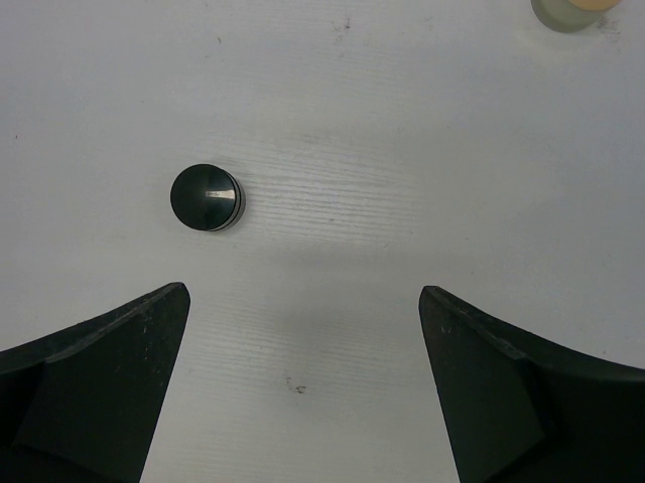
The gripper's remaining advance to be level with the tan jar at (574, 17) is 9 in.
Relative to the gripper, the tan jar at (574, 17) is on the right.
